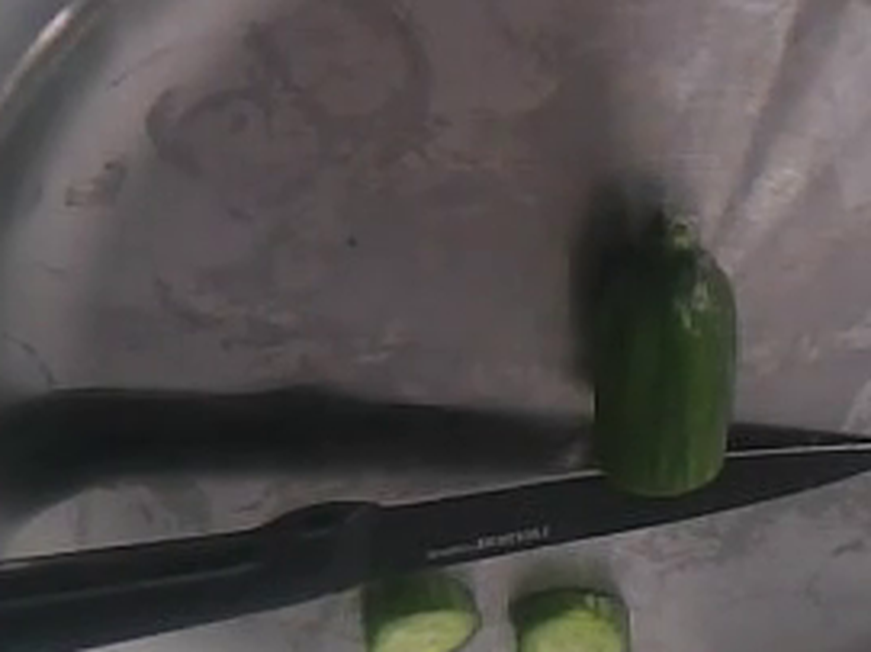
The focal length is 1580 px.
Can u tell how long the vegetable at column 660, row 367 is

Maybe 51 millimeters.

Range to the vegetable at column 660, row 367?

I'd say 266 millimeters.

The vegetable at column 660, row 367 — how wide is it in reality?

About 25 millimeters, judging by the image.

